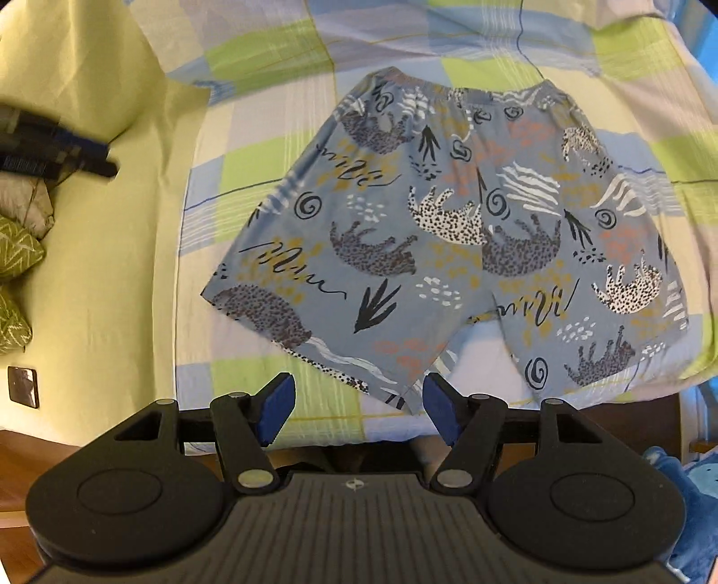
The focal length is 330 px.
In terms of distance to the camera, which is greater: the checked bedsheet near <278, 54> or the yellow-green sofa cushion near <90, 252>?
The yellow-green sofa cushion.

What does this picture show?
A pair of grey-blue shorts with an animal print lies spread on a checked cloth next to a yellow-green sofa, with a black gripper at the bottom of the view.

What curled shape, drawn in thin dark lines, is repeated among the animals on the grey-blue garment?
Spiral

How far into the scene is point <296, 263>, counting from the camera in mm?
Around 362 mm.

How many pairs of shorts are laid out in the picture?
There is one pair of shorts.

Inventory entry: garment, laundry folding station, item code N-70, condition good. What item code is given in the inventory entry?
N-70

